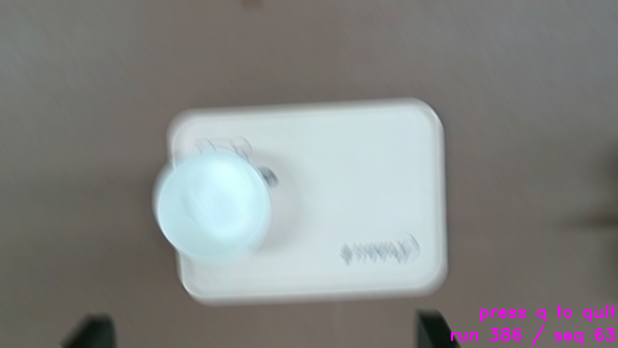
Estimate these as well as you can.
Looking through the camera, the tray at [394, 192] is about 58.0cm away.
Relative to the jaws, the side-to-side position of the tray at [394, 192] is 11.8cm to the right.
